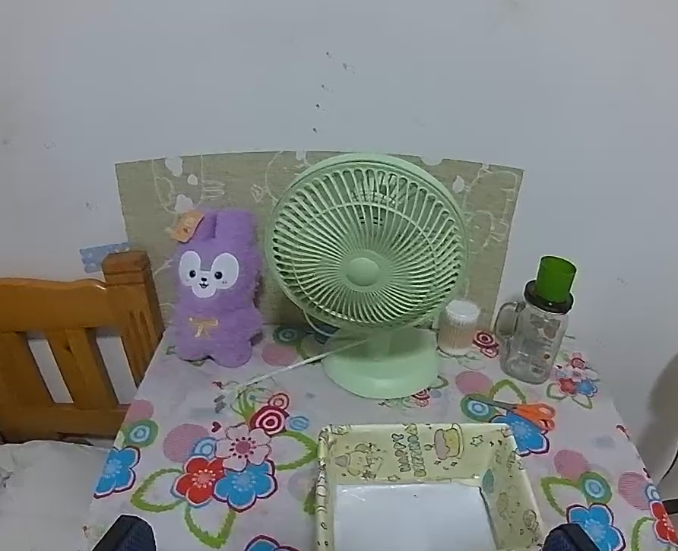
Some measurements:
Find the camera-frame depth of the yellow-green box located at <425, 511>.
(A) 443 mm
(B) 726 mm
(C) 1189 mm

A

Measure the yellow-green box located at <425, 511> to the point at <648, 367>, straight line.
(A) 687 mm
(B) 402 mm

A

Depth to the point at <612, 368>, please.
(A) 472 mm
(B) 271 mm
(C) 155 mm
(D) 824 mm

D

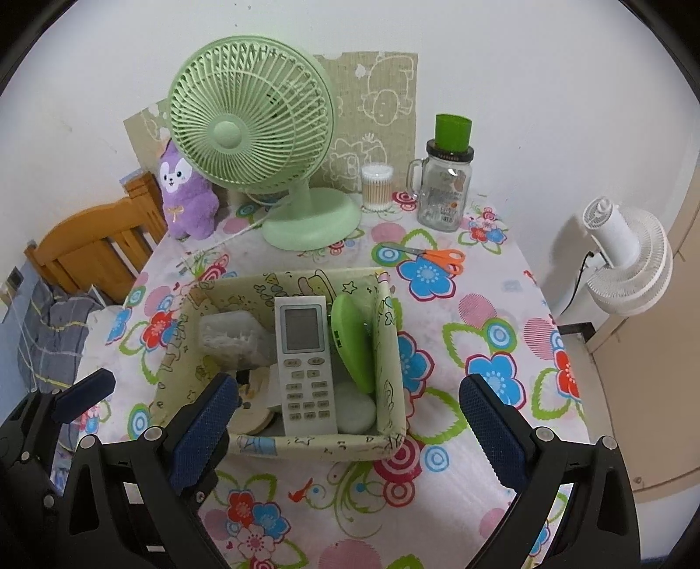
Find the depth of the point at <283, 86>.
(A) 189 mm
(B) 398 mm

A

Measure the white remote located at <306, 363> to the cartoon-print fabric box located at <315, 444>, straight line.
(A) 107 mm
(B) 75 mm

B

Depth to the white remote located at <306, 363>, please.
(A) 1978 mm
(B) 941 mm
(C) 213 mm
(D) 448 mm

C

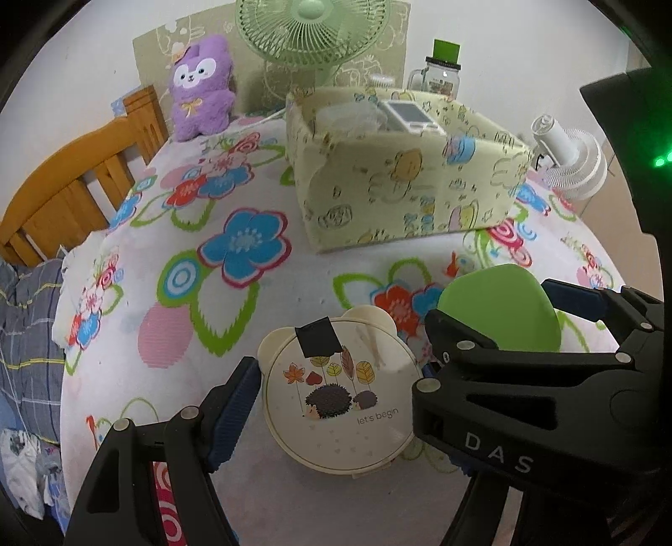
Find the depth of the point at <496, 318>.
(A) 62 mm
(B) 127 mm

B

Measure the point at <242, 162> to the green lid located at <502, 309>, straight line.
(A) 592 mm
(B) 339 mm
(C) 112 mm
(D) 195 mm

B

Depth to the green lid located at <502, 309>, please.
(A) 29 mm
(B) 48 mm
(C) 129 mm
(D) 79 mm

C

